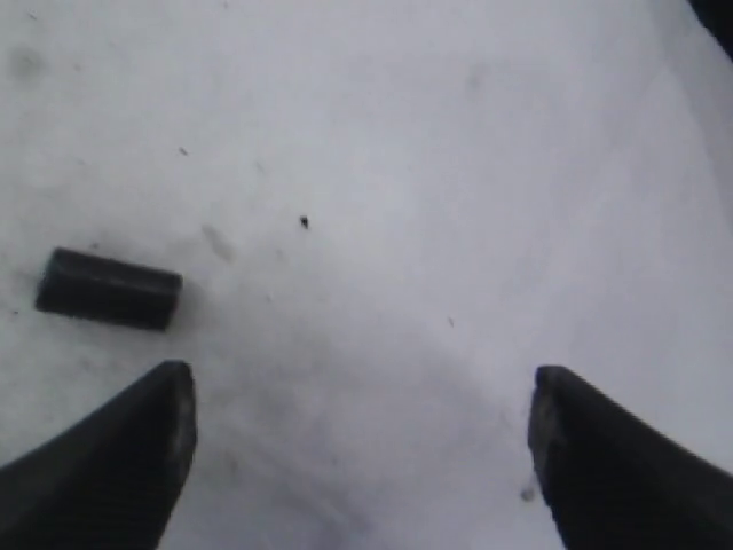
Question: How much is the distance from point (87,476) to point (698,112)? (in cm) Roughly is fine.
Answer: 31 centimeters

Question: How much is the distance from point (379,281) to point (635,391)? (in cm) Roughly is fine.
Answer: 14 centimeters

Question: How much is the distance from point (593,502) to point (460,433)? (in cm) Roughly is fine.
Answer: 12 centimeters

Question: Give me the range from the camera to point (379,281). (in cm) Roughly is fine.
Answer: 20 centimeters

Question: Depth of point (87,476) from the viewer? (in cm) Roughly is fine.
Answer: 8 centimeters

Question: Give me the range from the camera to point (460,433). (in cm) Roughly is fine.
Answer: 21 centimeters

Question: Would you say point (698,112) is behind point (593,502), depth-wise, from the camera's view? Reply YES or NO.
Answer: YES

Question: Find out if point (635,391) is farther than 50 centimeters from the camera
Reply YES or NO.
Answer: NO

